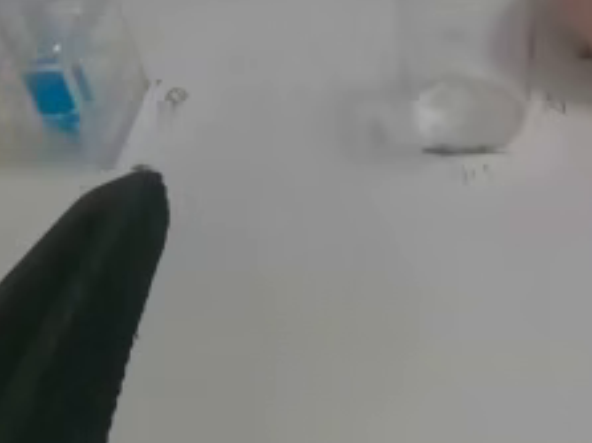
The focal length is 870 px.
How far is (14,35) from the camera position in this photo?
46.9 cm

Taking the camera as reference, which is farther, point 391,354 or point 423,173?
point 423,173

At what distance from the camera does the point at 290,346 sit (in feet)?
1.309

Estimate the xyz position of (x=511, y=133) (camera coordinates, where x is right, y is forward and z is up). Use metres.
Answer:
(0.121, 0.475, 0.049)

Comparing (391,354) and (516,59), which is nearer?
(391,354)

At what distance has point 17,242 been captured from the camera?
47.9 centimetres

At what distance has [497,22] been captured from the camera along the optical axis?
432 mm

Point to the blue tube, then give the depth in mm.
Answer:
(51, 51), 477 mm

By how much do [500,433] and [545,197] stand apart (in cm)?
14.4

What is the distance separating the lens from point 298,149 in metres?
0.497

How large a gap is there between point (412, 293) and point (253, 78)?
0.682ft

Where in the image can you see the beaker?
[460,25]

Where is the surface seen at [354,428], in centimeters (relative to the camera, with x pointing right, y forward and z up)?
(2.5, 36.2, -8.7)

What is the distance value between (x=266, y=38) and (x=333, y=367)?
10.83 inches

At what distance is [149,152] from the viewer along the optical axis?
517 millimetres

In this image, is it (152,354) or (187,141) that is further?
(187,141)

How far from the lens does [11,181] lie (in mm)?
517

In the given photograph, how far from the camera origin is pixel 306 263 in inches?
17.05

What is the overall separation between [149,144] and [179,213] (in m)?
0.065
